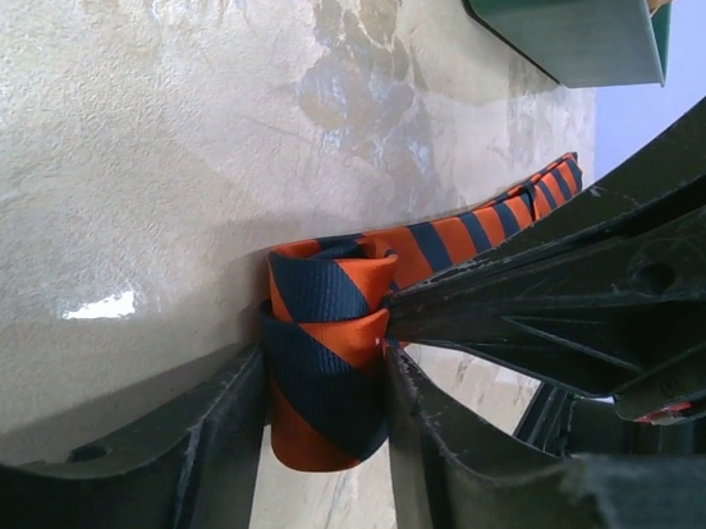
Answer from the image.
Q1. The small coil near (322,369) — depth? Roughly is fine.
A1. About 130 millimetres.

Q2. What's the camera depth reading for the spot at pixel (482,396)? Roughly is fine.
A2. About 338 millimetres.

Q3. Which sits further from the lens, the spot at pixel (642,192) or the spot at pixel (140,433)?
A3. The spot at pixel (642,192).

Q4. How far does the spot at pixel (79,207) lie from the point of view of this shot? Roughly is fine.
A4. About 105 millimetres.

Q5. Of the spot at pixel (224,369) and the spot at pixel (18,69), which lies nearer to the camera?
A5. The spot at pixel (18,69).

